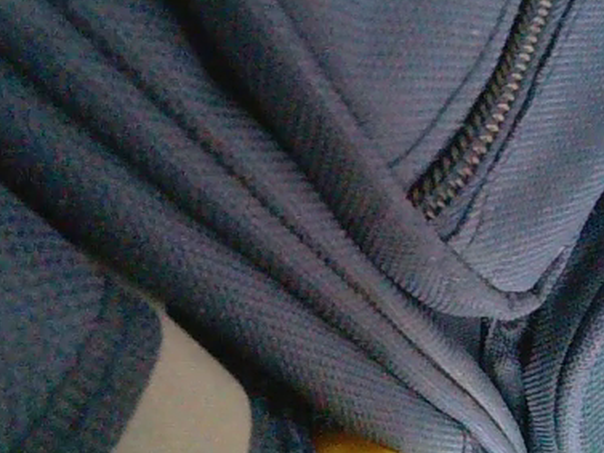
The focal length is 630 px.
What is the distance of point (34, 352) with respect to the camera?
0.170 ft

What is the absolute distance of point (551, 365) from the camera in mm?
134

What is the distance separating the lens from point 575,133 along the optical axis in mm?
108

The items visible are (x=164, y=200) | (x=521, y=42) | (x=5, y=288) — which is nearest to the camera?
(x=5, y=288)

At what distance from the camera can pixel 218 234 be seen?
7.7cm

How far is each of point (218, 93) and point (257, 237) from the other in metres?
0.018

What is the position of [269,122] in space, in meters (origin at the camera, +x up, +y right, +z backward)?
(0.013, -0.004, -0.080)

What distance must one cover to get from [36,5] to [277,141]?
0.105 ft

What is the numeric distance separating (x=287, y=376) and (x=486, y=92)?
52mm

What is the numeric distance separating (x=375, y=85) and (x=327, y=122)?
0.010 meters

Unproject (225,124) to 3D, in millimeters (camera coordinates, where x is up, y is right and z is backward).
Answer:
(12, -9, -75)

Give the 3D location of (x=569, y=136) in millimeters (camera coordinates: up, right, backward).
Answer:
(15, 45, -107)

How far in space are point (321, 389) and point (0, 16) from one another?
5.8 cm

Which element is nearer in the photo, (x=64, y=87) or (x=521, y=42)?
(x=64, y=87)

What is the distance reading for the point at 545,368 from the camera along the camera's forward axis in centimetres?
13.4

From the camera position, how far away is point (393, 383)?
0.302 ft

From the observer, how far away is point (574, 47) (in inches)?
4.03

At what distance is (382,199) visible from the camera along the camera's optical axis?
87mm

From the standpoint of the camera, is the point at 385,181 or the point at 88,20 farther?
the point at 385,181

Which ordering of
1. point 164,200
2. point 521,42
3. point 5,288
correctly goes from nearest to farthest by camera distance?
point 5,288
point 164,200
point 521,42

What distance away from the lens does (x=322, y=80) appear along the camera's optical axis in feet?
0.258

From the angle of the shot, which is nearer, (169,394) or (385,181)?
(169,394)
